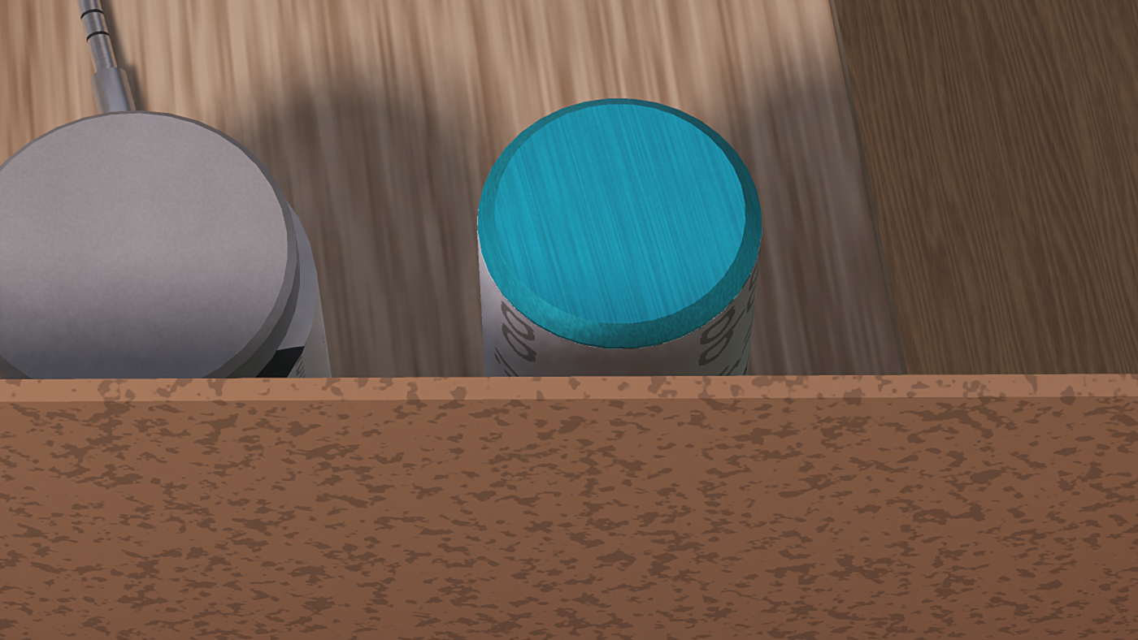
> What is the distance between the camera and the spot at 195,503? No need to be exact.
69 centimetres
> What is the distance between the camera and the can at 618,247? No need to be exact.
77 centimetres
> Measure the straight-line distance from the can at 618,247 to the plug at 104,62. No need to be exact.
22 centimetres
> I want to know how far the spot at 758,572 is from the camera. No need to be exact.
72 centimetres
> The plug at 104,62 — depth? No need to be exact.
93 centimetres
> Which is nearer to the camera, would you say: the spot at 701,365 or the spot at 1,158?
the spot at 701,365
> Need the camera-distance difference: the spot at 491,140 minus the spot at 4,611. No need to be exact.
19 centimetres
